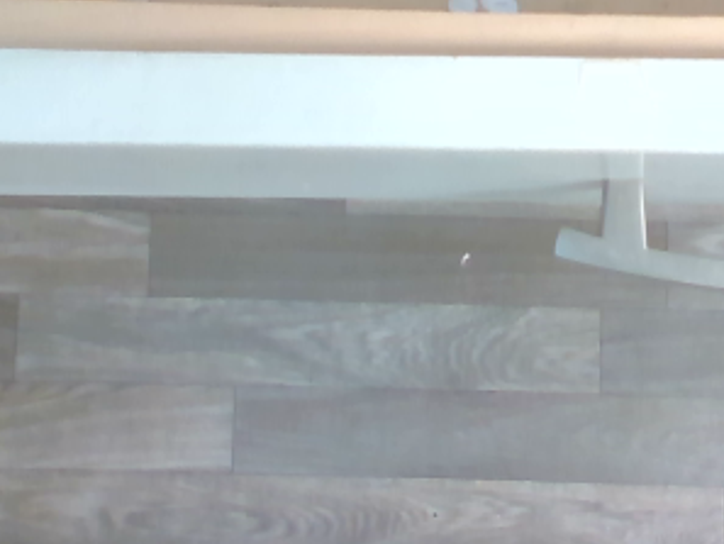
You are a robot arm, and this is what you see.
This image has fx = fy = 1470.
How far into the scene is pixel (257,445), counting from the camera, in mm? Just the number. 1141
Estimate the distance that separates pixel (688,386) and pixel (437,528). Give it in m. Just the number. 0.218
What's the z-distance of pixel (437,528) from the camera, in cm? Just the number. 112.9
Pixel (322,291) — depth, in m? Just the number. 1.138
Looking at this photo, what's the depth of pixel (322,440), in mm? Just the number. 1137
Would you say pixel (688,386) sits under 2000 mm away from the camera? yes
